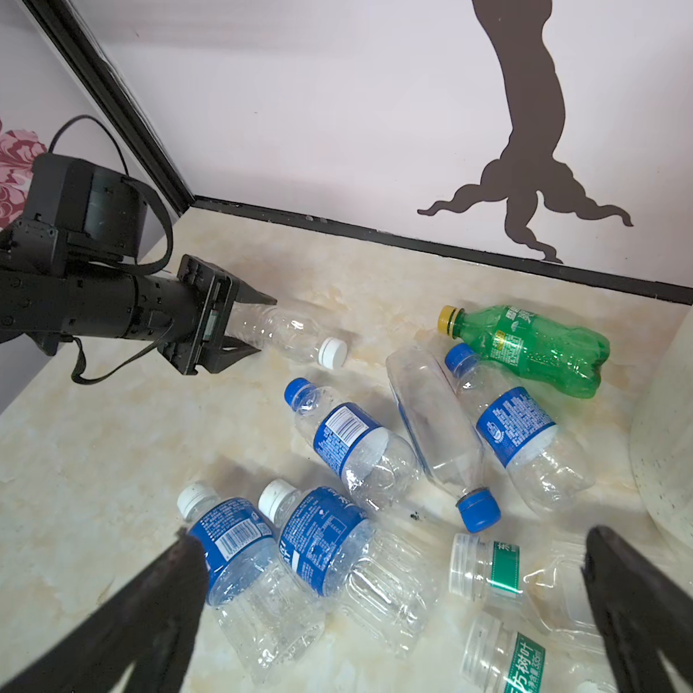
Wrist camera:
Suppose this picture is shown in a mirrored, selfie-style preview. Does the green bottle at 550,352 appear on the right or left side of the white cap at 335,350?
Left
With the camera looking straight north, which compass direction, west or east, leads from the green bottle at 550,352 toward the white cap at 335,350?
West
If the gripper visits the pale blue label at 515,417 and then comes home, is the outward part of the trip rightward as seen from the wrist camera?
Yes
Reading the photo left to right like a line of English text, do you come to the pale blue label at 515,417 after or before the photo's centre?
After
